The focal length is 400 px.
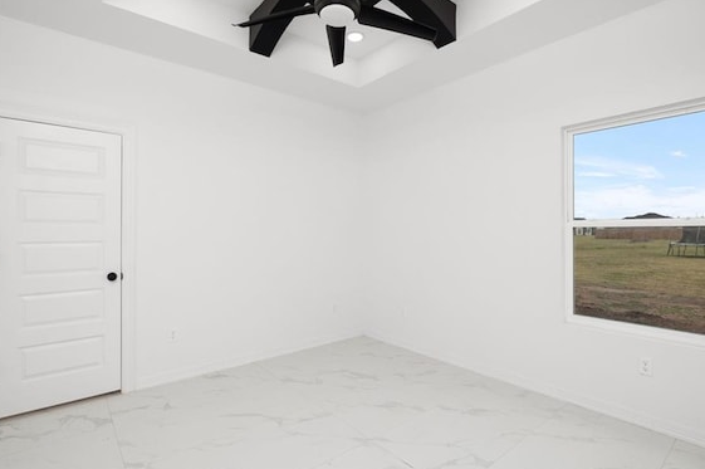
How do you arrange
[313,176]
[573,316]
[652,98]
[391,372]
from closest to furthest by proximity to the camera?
1. [652,98]
2. [573,316]
3. [391,372]
4. [313,176]

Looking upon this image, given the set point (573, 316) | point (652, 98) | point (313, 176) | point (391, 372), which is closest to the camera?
point (652, 98)

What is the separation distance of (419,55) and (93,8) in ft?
8.06

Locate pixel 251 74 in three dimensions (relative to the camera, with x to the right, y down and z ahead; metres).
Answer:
(-0.96, -1.52, 3.81)

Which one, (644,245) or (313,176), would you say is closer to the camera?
(644,245)

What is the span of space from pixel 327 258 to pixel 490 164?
2101 millimetres

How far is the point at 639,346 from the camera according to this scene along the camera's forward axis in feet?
9.08

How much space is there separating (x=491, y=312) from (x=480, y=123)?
176 cm

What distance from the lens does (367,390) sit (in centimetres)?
336

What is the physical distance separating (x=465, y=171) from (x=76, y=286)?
348cm

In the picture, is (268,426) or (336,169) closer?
(268,426)

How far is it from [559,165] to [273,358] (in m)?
3.24

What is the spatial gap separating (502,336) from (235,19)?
11.5 feet

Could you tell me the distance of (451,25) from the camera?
3.05 meters

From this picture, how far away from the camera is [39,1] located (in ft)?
8.66

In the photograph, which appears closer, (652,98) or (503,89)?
(652,98)

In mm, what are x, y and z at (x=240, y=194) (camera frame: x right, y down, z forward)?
(-1119, -403, 4008)

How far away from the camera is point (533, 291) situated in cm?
337

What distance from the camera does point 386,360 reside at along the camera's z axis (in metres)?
4.11

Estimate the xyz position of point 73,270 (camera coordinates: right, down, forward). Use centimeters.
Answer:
(-215, 28, 309)

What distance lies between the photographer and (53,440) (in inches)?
101

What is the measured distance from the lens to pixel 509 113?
352cm

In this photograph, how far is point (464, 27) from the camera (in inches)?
121
